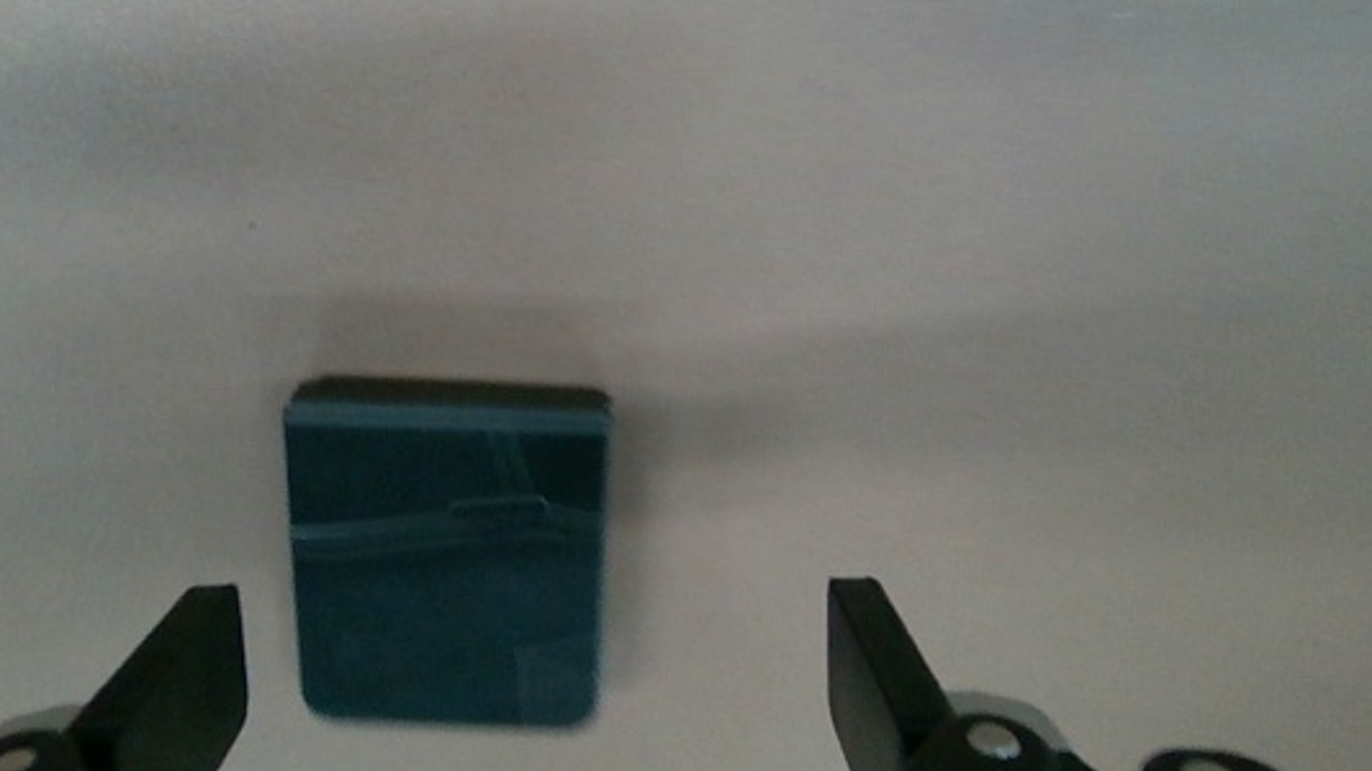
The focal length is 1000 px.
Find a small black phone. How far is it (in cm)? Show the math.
Pixel: (445, 558)
Edge pixels: (291, 546), (602, 558)
Size in the image = √((602 - 291)² + (558 - 546)²) = 311 px
Actual size ≈ 6.9 cm
Distance from the camera = focal length · actual size / size in the image = 1000 · 6.9 / 311 = 22.2 cm
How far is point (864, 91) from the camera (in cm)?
20.8
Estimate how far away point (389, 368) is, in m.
0.227
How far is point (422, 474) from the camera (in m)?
0.215
